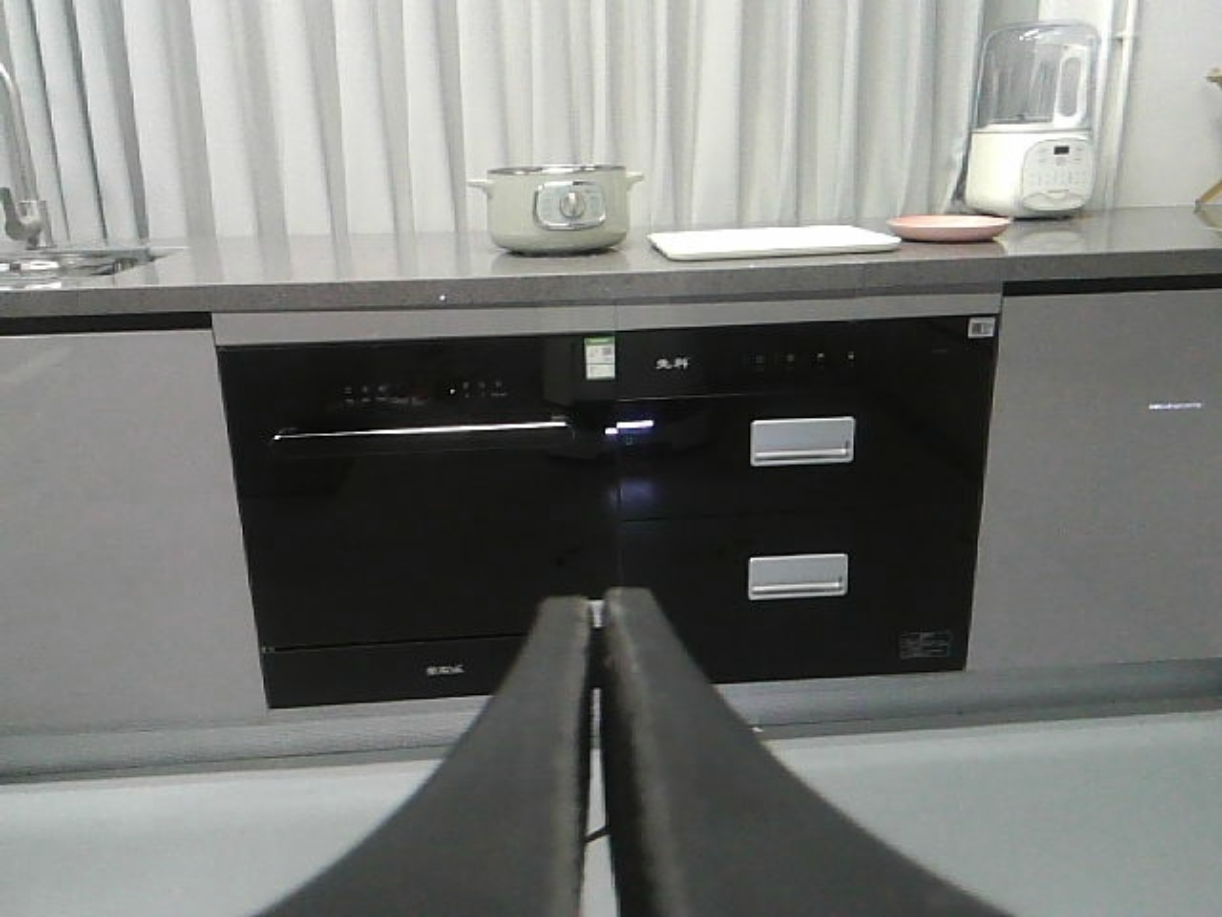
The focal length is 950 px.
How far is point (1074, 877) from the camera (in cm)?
132.7
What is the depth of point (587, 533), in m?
1.520
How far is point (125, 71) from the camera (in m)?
1.895
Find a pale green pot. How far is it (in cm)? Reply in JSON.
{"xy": [556, 207], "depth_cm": 150.8}
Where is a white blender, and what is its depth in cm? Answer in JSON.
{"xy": [1035, 119], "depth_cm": 185.3}
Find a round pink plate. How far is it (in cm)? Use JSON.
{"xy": [949, 226], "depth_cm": 154.3}
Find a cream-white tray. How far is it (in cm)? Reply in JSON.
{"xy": [774, 243], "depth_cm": 155.2}
